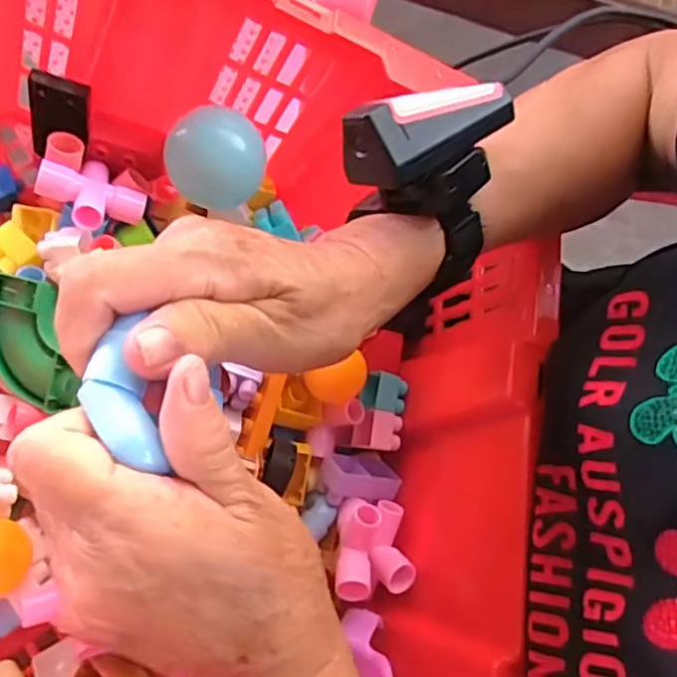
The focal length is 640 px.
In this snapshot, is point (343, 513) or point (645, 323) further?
point (343, 513)

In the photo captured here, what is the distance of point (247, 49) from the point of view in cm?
34.0

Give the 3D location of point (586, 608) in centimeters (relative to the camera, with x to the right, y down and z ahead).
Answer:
(9.8, 10.7, 25.2)

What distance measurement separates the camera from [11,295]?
1.064 ft

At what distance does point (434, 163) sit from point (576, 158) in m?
0.095

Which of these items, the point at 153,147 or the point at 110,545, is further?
the point at 153,147

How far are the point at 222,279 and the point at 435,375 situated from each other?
0.678 ft

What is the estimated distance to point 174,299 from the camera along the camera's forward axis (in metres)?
0.202

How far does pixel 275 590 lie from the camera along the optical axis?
19.7 centimetres

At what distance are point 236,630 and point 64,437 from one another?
7.7cm

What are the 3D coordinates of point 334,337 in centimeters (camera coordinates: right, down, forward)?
(-0.2, -0.1, 23.2)

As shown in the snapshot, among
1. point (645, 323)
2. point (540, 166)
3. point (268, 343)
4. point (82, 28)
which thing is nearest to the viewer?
point (268, 343)

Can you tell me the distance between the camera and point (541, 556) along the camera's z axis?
0.904 feet

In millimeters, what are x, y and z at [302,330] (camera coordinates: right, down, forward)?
(-13, -3, 221)

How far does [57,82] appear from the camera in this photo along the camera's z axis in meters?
0.352

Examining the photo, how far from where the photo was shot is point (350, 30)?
1.102 ft

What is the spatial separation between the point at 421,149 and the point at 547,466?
0.151m

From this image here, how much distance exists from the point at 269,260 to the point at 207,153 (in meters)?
0.172

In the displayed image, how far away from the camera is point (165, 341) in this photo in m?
0.190

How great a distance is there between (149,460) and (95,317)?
47mm

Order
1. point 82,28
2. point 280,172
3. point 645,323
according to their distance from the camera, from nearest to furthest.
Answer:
1. point 645,323
2. point 82,28
3. point 280,172

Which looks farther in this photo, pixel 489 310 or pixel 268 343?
pixel 489 310

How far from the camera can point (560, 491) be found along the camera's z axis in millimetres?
279
